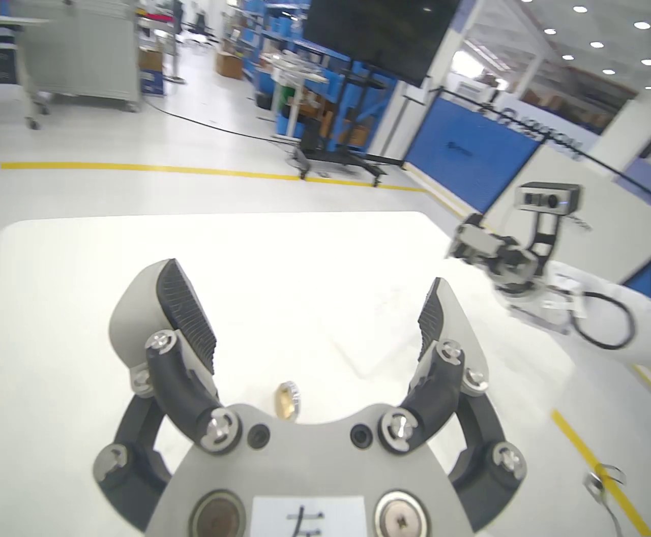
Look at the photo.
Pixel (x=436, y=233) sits 0.76 m from the camera.
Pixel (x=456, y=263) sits 0.67 m from the camera.
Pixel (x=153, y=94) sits 2.72 m from the camera.
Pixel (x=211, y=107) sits 3.00 m from the camera.
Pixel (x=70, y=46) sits 1.76 m from the camera.
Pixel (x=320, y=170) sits 2.64 m from the camera.
